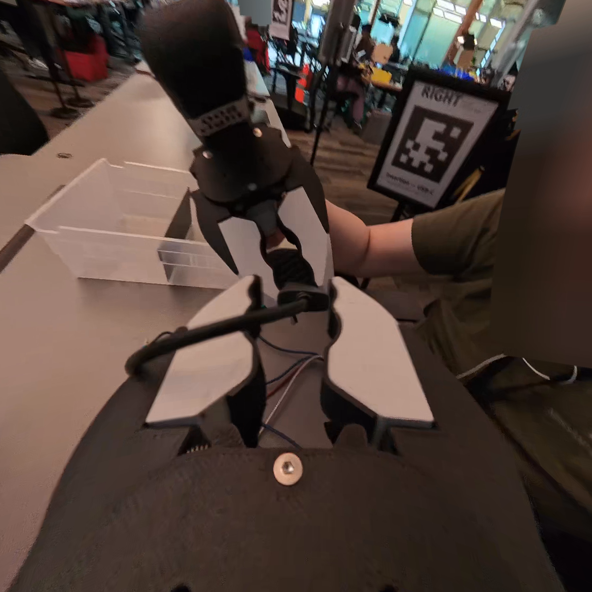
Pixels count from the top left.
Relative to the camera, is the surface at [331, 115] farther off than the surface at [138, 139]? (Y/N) Y
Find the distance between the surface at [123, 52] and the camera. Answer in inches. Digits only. 172.8
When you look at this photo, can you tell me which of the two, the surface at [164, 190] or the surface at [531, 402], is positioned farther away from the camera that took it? surface at [164, 190]
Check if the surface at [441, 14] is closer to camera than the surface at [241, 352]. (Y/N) N
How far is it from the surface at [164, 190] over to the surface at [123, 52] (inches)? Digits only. 248.8
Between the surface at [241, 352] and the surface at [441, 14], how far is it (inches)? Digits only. 289.7
